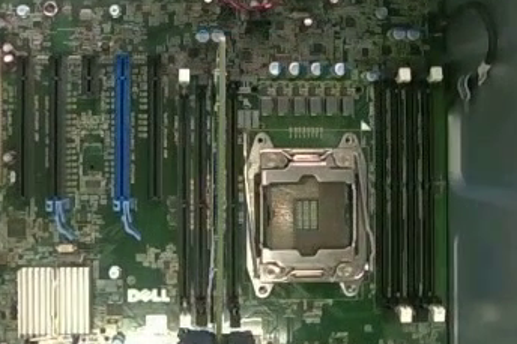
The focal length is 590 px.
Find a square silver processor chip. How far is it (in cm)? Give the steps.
Position in the image: (307, 232)
Opposite edges: (307, 150), (310, 282)
Size in pixels = √((310 - 307)² + (282 - 150)²) = 132 px
Real size ≈ 8.3 cm
Depth = focal length × real size / size in pixels = 590 × 8.3 / 132 = 37.1 cm
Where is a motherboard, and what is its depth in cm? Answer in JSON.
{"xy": [181, 159], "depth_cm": 37.2}
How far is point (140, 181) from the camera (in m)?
0.373
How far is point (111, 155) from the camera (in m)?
0.373
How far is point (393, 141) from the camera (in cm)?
37.6
